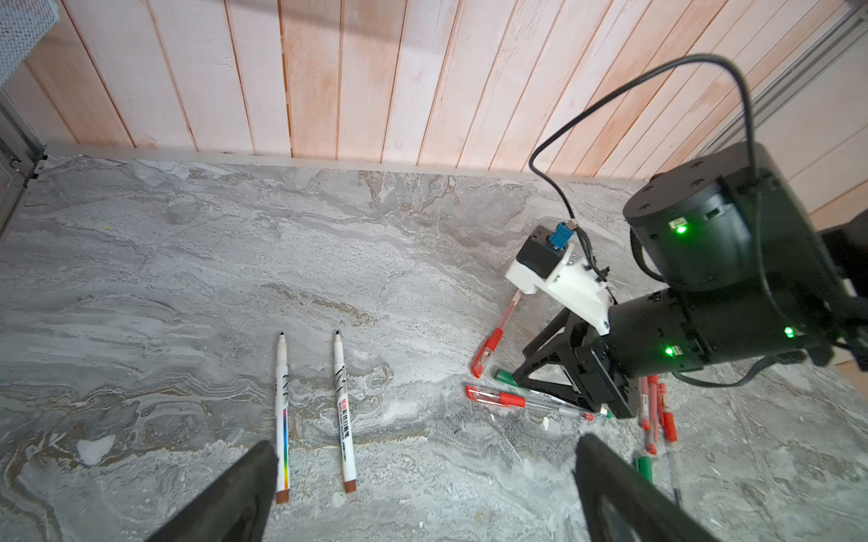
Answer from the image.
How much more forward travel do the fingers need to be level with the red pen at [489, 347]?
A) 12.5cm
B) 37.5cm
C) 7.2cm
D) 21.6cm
D)

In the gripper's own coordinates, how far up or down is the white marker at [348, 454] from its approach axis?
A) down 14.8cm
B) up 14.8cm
A)

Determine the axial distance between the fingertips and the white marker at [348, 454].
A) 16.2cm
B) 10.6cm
B)

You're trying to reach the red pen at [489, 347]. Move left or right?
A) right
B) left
A)

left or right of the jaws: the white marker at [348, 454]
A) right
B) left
B)

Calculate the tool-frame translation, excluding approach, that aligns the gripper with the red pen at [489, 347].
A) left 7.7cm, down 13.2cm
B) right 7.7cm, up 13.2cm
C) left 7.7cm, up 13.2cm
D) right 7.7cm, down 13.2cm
D)

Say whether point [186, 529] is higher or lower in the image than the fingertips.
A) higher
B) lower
B)

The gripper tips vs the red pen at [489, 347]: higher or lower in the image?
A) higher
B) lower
B)

